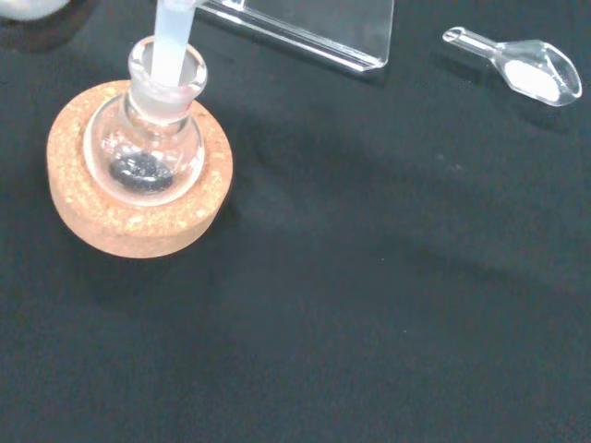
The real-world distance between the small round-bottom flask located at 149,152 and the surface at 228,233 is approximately 6.4 centimetres.
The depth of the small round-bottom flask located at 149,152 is 23.0 centimetres.
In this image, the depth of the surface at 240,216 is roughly 28.4 centimetres.
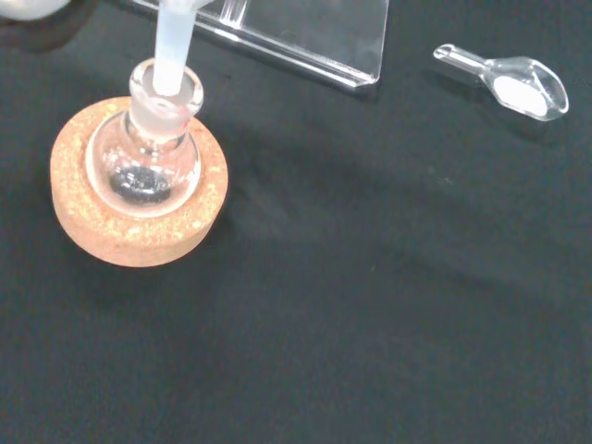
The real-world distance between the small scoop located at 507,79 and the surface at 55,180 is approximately 31.0 centimetres.
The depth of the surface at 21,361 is 23.7 centimetres.
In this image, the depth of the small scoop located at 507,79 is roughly 40.5 centimetres.
